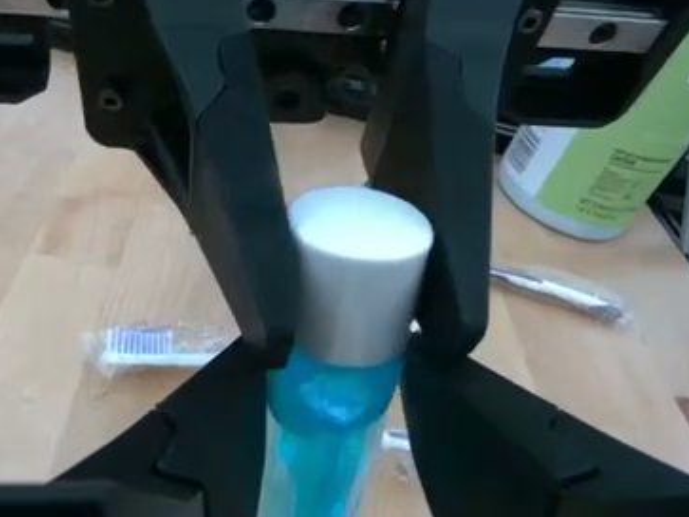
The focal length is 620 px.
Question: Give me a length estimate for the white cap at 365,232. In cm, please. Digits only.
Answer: 2.8

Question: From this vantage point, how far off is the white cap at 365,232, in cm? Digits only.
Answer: 9.0

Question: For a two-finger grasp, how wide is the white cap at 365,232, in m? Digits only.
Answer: 0.018

